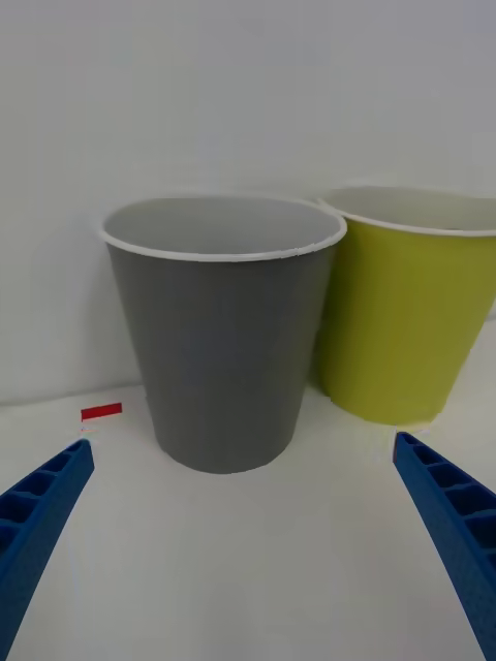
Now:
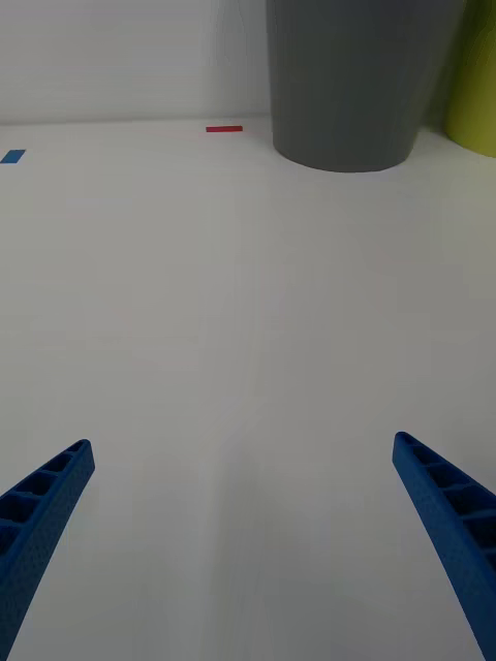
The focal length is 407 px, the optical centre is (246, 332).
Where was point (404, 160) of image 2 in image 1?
[291, 439]
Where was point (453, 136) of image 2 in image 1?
[330, 394]
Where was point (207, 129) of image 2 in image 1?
[82, 414]
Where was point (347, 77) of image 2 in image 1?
[222, 406]
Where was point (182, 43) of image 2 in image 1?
[47, 337]
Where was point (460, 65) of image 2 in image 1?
[323, 338]
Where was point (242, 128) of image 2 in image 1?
[121, 407]
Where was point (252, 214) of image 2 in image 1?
[136, 581]
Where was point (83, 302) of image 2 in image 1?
out of view
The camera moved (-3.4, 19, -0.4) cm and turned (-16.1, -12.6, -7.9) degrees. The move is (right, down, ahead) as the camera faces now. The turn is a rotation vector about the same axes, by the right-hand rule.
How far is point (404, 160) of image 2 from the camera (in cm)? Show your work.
Match in image 1: (291, 439)
Lens distortion: small
Without the rotation = (291, 439) rotated by (16.1, 12.6, 7.9) degrees = (375, 336)
Parallax in y = 336 - 160 = 176 px
Pixels from centre = 336 - 332 = 4 px
Depth = (focal length * move down - pixels from centre * move ahead) / parallax = (407 * 19 - 4 * (-0.4)) / 176 = (7733 - (-1.6)) / 176 = 7734.6 / 176 = 43.9 cm
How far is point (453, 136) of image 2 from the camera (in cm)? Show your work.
Match in image 1: (330, 394)
Lens distortion: small
Without the rotation = (330, 394) rotated by (16.1, 12.6, 7.9) degrees = (427, 297)
Parallax in y = 297 - 136 = 161 px
Pixels from centre = 297 - 332 = -35 px
Depth = (focal length * move down - pixels from centre * move ahead) / parallax = (407 * 19 - (-35) * (-0.4)) / 161 = (7733 - 14) / 161 = 7719 / 161 = 47.9 cm
